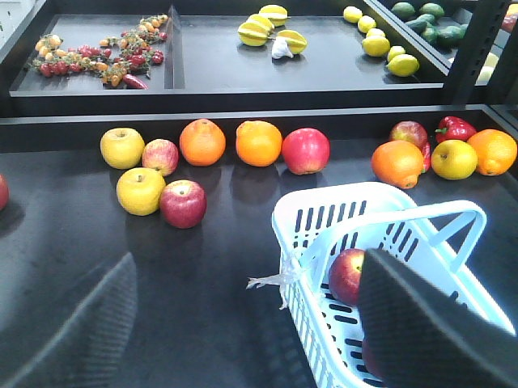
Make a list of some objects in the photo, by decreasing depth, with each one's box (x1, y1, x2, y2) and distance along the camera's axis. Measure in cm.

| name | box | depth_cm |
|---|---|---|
| yellow lemon | [343, 6, 363, 23] | 144.9 |
| yellow lemon | [357, 15, 376, 33] | 138.1 |
| yellow lemon | [362, 36, 390, 57] | 122.9 |
| yellow lemon | [387, 53, 419, 77] | 113.6 |
| red chili pepper | [122, 74, 148, 89] | 101.9 |
| red chili pepper | [435, 116, 477, 143] | 86.1 |
| red apple | [388, 120, 428, 150] | 82.8 |
| orange fruit | [467, 129, 517, 175] | 78.9 |
| yellow apple | [431, 140, 478, 180] | 77.4 |
| orange fruit | [236, 120, 282, 167] | 76.6 |
| orange fruit | [179, 119, 226, 167] | 76.2 |
| red apple | [282, 128, 330, 175] | 75.2 |
| yellow apple | [100, 128, 145, 170] | 74.3 |
| orange fruit | [371, 140, 424, 189] | 74.1 |
| red apple | [142, 139, 179, 176] | 74.0 |
| yellow apple | [117, 167, 166, 216] | 65.9 |
| red apple | [160, 179, 207, 229] | 63.9 |
| white plastic basket | [272, 182, 515, 388] | 57.7 |
| red apple | [329, 248, 364, 306] | 54.7 |

